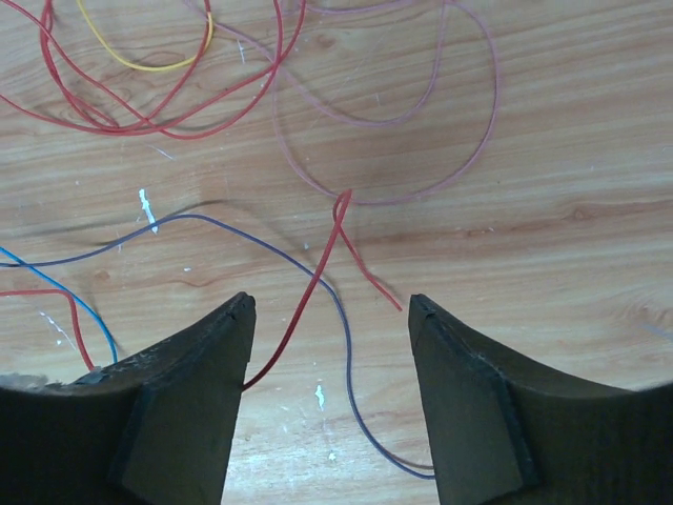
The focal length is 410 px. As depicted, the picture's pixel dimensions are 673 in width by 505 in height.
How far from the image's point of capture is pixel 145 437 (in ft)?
0.20

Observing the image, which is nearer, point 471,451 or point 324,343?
point 471,451

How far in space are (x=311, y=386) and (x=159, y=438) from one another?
6.39 inches

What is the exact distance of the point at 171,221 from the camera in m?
0.23

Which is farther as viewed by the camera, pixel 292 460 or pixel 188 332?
pixel 292 460

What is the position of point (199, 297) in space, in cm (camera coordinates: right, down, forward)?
(-7.6, 2.7, 23.0)

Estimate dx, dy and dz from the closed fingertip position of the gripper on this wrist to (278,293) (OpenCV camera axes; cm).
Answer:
(-2.4, 0.4, 7.5)

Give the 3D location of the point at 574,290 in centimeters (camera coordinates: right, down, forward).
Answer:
(12.2, 2.1, 20.5)

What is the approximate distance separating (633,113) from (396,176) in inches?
4.73

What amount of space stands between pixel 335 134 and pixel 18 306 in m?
0.22

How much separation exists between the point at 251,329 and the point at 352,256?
84mm

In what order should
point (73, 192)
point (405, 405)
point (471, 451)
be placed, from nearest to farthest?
1. point (471, 451)
2. point (405, 405)
3. point (73, 192)

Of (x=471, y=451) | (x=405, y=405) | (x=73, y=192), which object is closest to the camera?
(x=471, y=451)

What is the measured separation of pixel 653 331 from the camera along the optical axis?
200mm

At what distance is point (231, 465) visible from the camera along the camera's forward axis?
0.23 metres

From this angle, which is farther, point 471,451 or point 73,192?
point 73,192

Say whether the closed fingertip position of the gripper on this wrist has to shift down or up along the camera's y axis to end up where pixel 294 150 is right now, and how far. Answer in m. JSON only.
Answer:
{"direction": "up", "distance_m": 0.073}

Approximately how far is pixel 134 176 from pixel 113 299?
72 mm

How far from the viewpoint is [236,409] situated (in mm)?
123

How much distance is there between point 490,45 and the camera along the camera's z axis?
20.9 centimetres

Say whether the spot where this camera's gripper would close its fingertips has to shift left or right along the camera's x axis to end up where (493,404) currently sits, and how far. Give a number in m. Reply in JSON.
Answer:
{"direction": "right", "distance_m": 0.037}

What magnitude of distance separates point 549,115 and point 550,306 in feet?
0.32

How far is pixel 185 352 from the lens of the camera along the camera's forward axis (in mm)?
89

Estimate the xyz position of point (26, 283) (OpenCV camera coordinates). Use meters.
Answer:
(-0.185, 0.020, 0.243)

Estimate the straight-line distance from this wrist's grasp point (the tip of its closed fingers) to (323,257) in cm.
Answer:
7.3

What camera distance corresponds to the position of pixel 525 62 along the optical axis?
207mm

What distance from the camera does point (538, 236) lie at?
20.7cm
